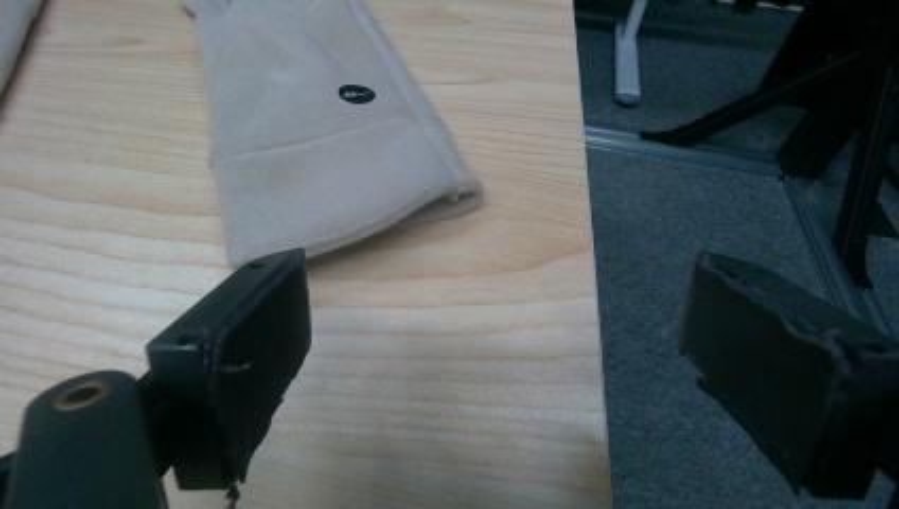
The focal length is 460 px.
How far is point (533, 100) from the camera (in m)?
0.217
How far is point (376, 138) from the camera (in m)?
0.170
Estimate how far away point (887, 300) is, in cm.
94.1
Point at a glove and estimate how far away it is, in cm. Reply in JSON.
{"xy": [336, 160], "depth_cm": 16.3}
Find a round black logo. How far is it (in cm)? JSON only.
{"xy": [355, 94], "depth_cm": 18.6}
